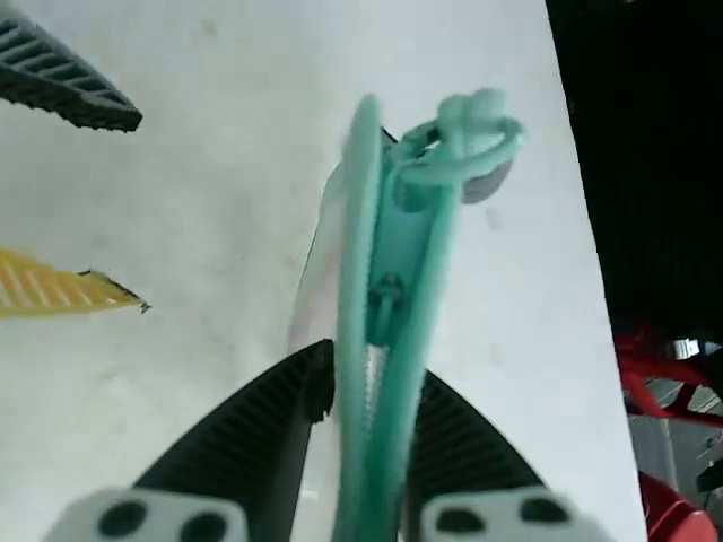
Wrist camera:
- Distance of the spot at [57, 72] from camera < 30 cm? (yes/no)
- Yes.
- Report the point-to-point distance between the spot at [324, 97] and the spot at [46, 359]. Roughly is fine.
- 23 cm.
- Checking: how far is the spot at [316, 137] from my camera right now? Roughly is fine.
- 34 cm.
- Could you tell me how far apart the spot at [57, 72] and the spot at [101, 248] really are? Roughly is fine.
- 17 cm.
- From where this photo was taken, how far away is the spot at [46, 359]? Roughly is fine.
- 27 cm.
- How far do you reckon the spot at [57, 110] is from the spot at [12, 394]? Roughly is fine.
- 19 cm.
- If I'm looking through this camera, how far away is the spot at [57, 110]? Roughly is fine.
- 14 cm.
- is the spot at [12, 394] closer than 40 cm to the camera
(yes/no)
- Yes.
